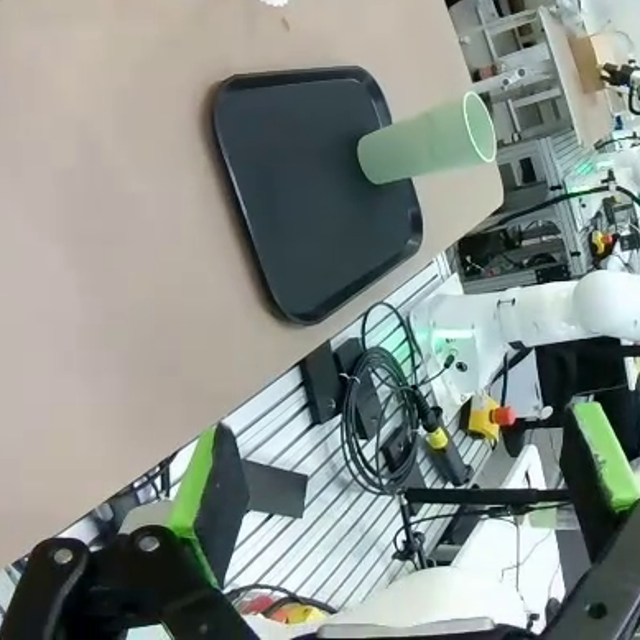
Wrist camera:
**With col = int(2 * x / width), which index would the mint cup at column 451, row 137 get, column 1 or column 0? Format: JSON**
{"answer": "column 1"}

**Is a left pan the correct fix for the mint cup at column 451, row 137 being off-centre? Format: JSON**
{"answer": "no"}

